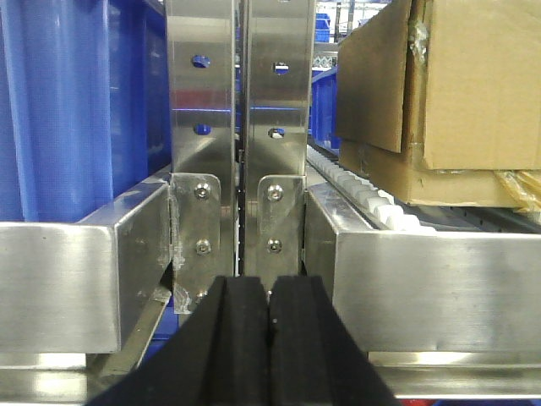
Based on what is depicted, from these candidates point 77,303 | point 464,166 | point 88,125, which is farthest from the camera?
point 464,166

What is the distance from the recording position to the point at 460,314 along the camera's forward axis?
0.715 ft

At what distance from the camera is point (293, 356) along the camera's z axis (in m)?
0.072

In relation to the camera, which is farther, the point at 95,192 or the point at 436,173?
the point at 436,173

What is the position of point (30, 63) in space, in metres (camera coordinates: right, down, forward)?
(-0.118, -0.062, 0.218)

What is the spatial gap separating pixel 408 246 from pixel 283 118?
0.452ft

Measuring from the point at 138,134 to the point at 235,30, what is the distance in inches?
4.78

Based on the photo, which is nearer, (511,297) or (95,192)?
(511,297)

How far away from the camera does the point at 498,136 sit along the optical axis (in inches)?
13.84

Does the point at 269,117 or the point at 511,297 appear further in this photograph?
the point at 269,117

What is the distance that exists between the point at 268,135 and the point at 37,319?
18.8 centimetres

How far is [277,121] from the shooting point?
309 millimetres

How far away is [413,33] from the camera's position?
0.346 meters

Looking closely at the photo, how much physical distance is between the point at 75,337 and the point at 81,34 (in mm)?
159

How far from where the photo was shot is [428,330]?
0.219 meters

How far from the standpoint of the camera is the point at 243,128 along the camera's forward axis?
12.15 inches

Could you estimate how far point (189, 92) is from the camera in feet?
0.964

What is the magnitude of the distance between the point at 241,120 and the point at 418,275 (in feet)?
0.526

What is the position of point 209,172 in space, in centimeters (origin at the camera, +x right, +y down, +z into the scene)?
(-3.8, -0.8, 31.2)

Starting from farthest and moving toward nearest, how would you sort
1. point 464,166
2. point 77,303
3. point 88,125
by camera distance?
point 464,166, point 88,125, point 77,303

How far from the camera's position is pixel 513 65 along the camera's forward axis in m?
0.347

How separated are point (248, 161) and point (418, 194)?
0.507 ft

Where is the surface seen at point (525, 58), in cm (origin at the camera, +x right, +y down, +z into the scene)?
(21.9, -10.4, 34.9)
